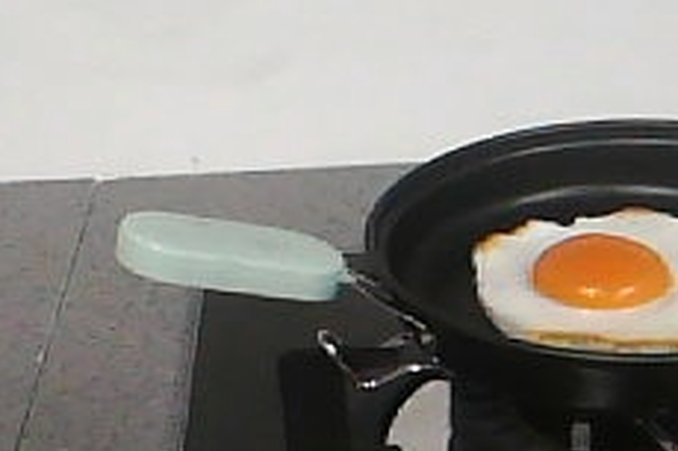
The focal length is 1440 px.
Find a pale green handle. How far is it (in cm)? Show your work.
Pixel: (184, 252)
Endpoints: (119, 241), (347, 273)
Span in pixels = √((347 - 119)² + (273 - 241)²) = 230 px
Real span ≈ 6.4 cm
Distance = focal length · real span / span in pixels = 1440 · 6.4 / 230 = 40.1 cm
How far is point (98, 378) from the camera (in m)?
0.558
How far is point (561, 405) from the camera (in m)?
0.403
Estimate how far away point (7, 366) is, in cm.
56.9
